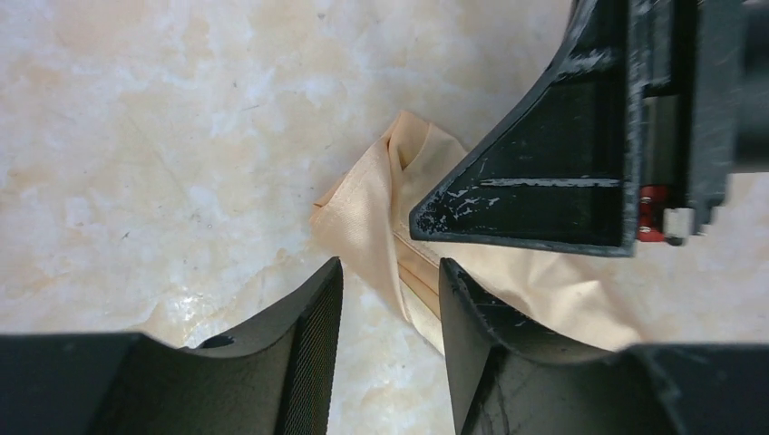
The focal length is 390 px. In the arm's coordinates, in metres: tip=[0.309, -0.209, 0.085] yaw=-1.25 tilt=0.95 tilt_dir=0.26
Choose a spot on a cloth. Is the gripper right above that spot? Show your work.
Cloth: pixel (359, 221)
Where the gripper would land: (382, 263)
Gap right in the picture ≈ -0.011 m
Gap up in the picture ≈ 0.021 m
Picture right, in the arm's axes = (cos(yaw), sin(yaw)) = (cos(-1.25), sin(-1.25)) = (0.315, -0.949)
Picture up, in the arm's axes = (-sin(yaw), cos(yaw)) = (0.949, 0.315)
Move = gap right × picture right + gap up × picture up = -0.011 × (0.315, -0.949) + 0.021 × (0.949, 0.315) = (0.016, 0.017) m
New position = tip + move = (0.309, -0.209) + (0.016, 0.017) = (0.325, -0.192) m
Distance to move = √(0.016² + 0.017²) = 0.023 m
Lined up (within 0.02 m)? 0.023 ≥ 0.02, so no
